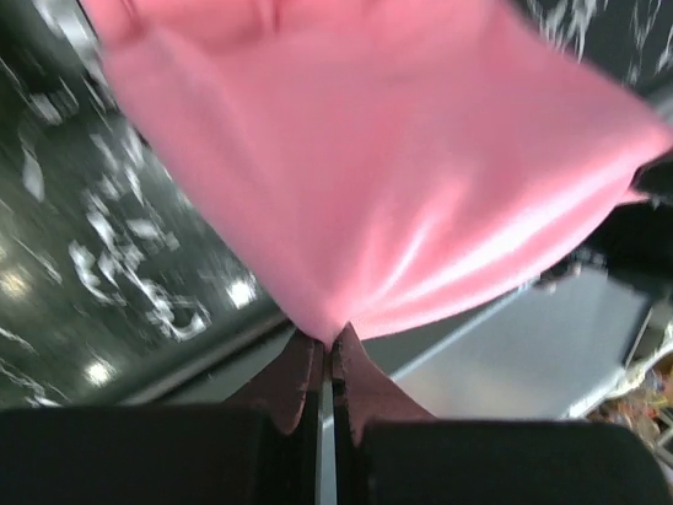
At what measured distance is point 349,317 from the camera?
5.35 inches

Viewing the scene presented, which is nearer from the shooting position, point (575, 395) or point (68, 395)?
point (68, 395)

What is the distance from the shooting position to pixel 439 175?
182 mm

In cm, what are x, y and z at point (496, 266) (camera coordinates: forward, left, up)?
(18.3, -6.1, -0.5)

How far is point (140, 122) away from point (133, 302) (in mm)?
112

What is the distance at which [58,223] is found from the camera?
0.224 meters

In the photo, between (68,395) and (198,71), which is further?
(68,395)

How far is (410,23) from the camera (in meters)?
0.258

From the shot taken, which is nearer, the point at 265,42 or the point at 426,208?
the point at 426,208

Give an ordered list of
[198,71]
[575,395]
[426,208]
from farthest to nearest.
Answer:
1. [575,395]
2. [198,71]
3. [426,208]

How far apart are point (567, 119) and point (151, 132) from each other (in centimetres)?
17.3

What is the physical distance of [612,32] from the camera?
37.6cm

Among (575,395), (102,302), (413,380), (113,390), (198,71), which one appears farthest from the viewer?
(575,395)

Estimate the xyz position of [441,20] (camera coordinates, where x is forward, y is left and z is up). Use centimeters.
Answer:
(26.6, -5.8, 12.8)

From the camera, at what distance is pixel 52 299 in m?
0.239

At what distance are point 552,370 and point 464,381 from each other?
20.3 cm

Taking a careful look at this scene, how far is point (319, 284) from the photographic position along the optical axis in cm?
13.7

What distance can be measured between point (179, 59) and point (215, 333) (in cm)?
17.3

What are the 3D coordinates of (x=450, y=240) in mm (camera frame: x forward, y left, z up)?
(167, -39, 4)

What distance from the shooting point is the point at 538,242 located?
19.5 cm

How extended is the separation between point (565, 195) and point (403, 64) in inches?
4.30

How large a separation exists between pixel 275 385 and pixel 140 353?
0.734 feet

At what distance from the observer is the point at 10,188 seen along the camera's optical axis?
207mm
